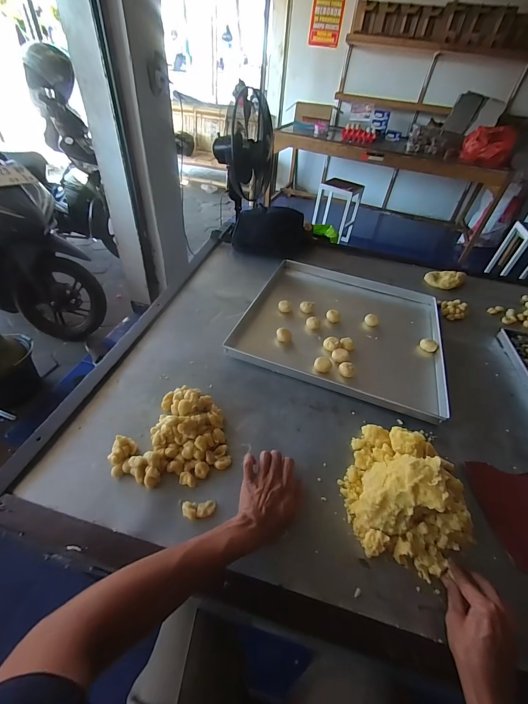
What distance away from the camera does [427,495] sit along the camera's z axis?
43.8 cm

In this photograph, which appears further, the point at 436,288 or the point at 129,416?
the point at 436,288

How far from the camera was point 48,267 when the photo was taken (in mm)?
1612

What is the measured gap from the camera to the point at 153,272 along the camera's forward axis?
5.627 feet

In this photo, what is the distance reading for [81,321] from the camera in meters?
1.788

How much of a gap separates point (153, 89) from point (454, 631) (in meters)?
1.803

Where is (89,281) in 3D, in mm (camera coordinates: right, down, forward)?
(-976, -397, 1711)

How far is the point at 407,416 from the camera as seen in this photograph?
643mm

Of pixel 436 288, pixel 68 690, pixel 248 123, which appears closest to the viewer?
pixel 68 690

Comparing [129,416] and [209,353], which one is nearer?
[129,416]

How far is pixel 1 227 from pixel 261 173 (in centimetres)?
122.6

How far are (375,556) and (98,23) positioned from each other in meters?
1.721

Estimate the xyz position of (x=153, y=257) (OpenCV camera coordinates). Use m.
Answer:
(-0.603, -0.513, 1.667)

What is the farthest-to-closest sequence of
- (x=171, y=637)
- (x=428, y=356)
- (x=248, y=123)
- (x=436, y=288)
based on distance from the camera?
(x=248, y=123), (x=436, y=288), (x=428, y=356), (x=171, y=637)

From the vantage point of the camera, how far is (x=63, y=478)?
0.504m

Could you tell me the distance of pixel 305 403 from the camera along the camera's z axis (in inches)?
25.78

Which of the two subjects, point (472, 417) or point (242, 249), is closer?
point (472, 417)

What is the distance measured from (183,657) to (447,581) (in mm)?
401

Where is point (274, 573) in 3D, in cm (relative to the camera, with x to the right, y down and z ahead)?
(1.5, 31.7, 43.8)

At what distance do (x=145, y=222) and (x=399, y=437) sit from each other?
1537 millimetres

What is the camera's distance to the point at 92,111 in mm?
1296

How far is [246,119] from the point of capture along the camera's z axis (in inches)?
51.71

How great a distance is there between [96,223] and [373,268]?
206.2cm
